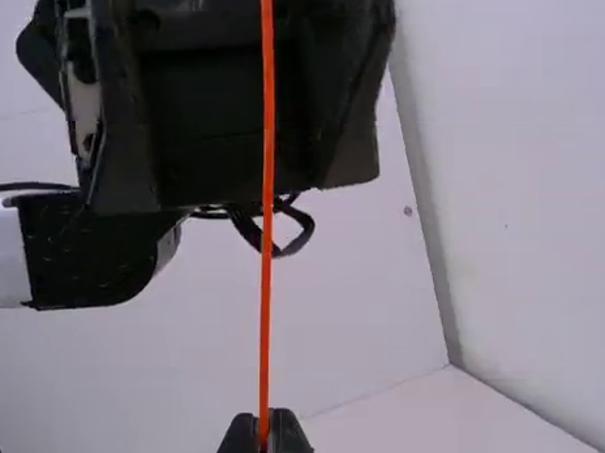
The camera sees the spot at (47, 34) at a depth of 22 centimetres.
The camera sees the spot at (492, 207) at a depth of 79 centimetres.
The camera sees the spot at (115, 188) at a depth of 14 centimetres.
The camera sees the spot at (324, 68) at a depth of 14 centimetres.
